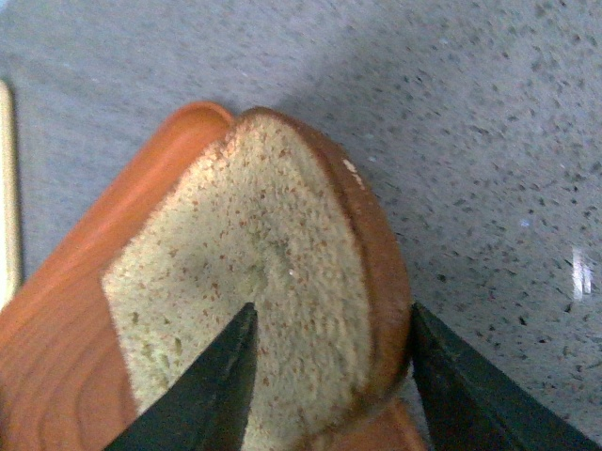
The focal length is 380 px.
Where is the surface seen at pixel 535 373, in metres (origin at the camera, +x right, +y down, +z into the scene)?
(0.067, 0.041, 0.106)

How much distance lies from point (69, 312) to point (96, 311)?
0.029m

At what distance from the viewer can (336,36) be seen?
15.4cm

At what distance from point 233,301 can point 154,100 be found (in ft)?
0.475

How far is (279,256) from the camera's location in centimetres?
11.3

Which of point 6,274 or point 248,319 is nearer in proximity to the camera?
point 248,319

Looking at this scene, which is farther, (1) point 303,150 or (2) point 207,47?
(2) point 207,47

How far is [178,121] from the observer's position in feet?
0.606

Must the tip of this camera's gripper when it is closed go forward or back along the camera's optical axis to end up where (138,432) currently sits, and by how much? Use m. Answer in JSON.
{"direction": "back", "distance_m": 0.041}

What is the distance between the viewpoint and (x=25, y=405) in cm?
24.2

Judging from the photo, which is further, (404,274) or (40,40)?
(40,40)

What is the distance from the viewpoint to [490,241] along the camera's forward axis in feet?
0.380

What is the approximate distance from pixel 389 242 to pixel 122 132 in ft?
0.634

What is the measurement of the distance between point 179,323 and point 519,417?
0.380 feet

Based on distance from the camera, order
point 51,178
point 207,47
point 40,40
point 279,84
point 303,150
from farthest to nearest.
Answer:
point 40,40, point 51,178, point 207,47, point 279,84, point 303,150

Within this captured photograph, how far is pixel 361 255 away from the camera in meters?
0.092

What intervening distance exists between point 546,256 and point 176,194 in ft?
0.433

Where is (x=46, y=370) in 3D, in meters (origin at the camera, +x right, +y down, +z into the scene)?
(-0.161, 0.089, 0.235)

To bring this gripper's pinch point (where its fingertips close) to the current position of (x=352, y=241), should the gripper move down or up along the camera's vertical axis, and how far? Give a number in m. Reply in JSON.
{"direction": "up", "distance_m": 0.019}

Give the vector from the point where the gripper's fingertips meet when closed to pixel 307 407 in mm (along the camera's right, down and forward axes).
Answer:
(-6, 26, 1)

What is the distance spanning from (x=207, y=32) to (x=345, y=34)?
0.085 meters

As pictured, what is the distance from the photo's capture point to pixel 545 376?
0.344 ft

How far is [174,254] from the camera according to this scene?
0.148m

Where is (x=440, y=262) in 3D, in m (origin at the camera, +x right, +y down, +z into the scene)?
(0.046, 0.011, 0.123)

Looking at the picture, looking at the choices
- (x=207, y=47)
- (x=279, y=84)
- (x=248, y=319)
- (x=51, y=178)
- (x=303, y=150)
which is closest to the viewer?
(x=248, y=319)

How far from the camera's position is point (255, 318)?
0.305 ft

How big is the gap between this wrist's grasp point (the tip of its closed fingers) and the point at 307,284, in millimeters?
10
